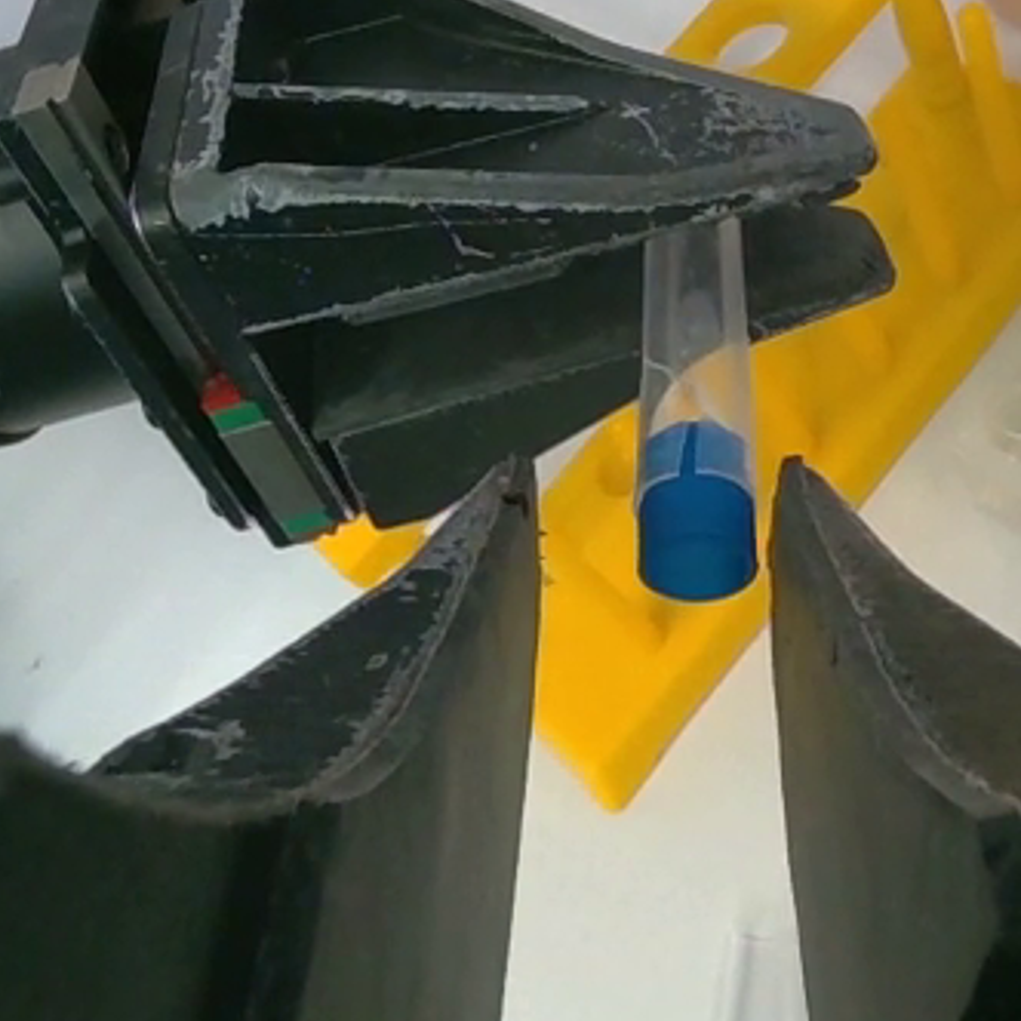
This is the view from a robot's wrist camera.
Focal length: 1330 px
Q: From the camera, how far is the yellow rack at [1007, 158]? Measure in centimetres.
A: About 36.3 centimetres
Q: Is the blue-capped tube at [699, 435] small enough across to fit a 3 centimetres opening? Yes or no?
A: Yes
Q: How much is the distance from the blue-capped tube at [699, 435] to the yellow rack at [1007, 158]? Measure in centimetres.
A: About 24.7 centimetres
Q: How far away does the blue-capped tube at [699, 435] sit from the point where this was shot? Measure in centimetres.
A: About 14.0 centimetres
